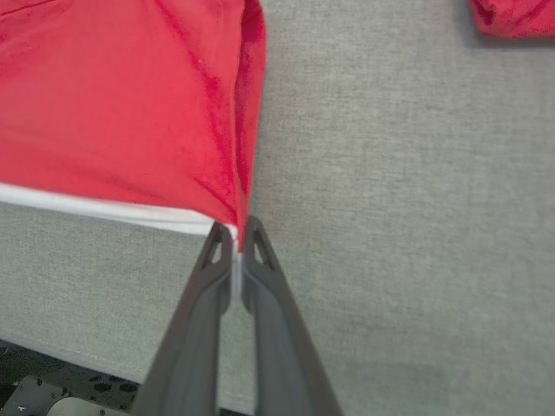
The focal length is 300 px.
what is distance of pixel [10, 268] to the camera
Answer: Around 166 mm.
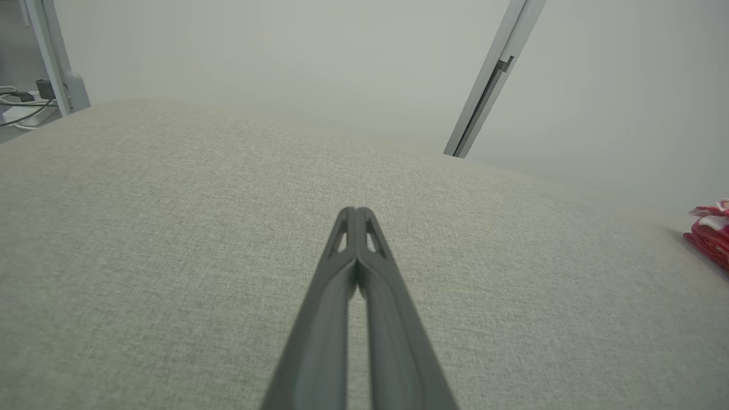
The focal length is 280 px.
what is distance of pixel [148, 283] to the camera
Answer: Around 164 mm.
